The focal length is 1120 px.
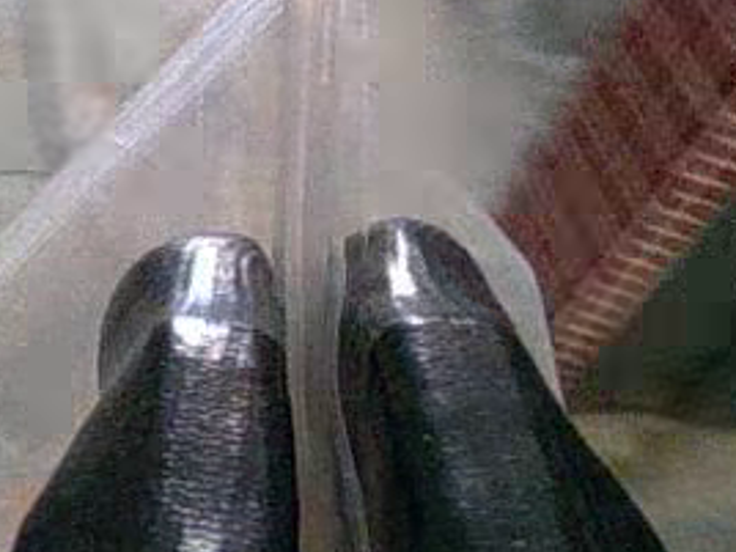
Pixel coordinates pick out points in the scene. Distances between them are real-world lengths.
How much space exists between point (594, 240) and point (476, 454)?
2.711 feet

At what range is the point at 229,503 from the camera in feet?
0.21

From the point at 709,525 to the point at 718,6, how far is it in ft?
1.44

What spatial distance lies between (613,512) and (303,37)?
57 mm

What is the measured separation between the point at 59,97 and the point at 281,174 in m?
0.98

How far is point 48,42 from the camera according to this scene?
106.3 centimetres

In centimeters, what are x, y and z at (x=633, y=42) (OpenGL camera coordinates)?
(18.9, 17.0, -83.1)

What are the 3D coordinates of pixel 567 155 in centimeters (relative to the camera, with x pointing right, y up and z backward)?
(15.4, 9.7, -90.7)

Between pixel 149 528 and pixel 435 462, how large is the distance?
0.056 ft

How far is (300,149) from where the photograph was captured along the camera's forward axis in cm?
10.0

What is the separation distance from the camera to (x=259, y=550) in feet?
0.20

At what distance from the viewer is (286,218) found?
0.318 feet

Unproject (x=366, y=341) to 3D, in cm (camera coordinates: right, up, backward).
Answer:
(0.0, -0.4, -7.8)

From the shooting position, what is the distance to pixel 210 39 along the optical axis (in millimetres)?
118

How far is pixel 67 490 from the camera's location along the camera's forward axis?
0.07 meters

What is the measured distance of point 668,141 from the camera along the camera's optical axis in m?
0.80

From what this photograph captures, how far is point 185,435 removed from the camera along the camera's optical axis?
66 mm

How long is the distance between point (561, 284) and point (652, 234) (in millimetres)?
115
